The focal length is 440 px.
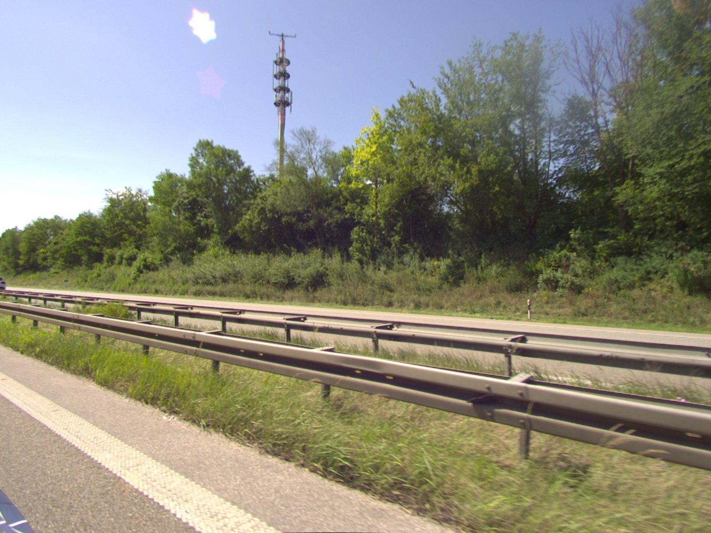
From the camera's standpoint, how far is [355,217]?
3682cm

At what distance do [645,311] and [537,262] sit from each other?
6745mm

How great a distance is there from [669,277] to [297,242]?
97.7ft

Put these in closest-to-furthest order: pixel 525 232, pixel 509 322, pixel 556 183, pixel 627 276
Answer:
pixel 509 322 → pixel 627 276 → pixel 556 183 → pixel 525 232

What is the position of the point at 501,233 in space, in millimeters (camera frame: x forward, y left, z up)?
(30937, -9920, 2169)

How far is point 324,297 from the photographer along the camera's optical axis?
111 ft

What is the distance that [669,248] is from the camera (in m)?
24.3

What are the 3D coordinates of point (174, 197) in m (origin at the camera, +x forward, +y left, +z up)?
(58.87, 24.56, 9.13)

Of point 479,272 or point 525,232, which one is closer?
point 479,272

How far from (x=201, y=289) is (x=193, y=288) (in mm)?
1717

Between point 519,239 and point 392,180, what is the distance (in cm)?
1176

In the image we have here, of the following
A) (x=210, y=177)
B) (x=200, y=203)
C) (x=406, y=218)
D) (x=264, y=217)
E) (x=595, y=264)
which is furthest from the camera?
(x=200, y=203)

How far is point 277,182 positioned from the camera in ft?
175

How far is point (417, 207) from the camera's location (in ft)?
111

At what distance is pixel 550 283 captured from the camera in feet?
83.6

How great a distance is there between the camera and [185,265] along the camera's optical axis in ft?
176

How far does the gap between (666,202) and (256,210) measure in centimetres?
3345

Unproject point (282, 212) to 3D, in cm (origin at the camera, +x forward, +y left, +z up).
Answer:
(4022, 669, 481)

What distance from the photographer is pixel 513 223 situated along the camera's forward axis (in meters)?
30.2

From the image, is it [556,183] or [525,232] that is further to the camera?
[525,232]

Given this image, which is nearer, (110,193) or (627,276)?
(627,276)

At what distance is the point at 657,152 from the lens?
25204 millimetres

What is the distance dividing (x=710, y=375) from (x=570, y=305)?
2065cm
